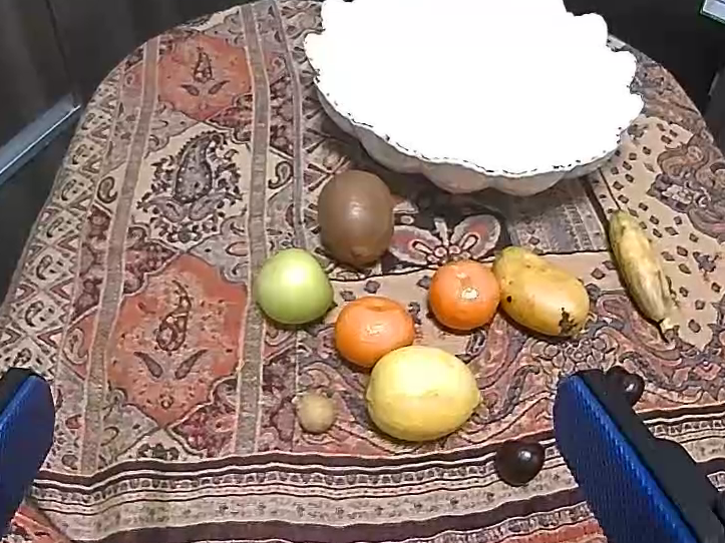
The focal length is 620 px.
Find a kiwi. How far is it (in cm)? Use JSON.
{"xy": [352, 207], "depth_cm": 40.4}
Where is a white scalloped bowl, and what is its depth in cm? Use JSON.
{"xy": [486, 126], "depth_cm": 51.5}
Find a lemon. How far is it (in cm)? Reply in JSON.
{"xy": [419, 393], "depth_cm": 31.4}
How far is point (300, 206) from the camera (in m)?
0.467
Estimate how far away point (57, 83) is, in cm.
63.4
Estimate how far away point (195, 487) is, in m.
0.321
